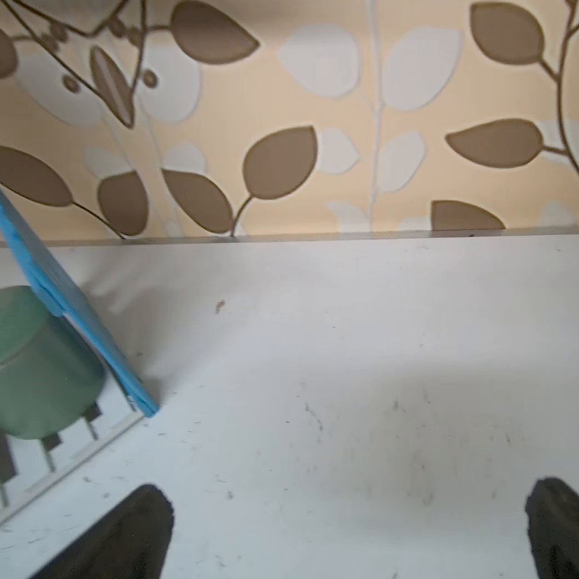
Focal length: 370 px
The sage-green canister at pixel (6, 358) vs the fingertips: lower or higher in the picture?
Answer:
higher
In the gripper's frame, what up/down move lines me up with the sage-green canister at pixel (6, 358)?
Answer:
down by 2.3 in
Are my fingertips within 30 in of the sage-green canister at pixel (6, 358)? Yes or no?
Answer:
yes
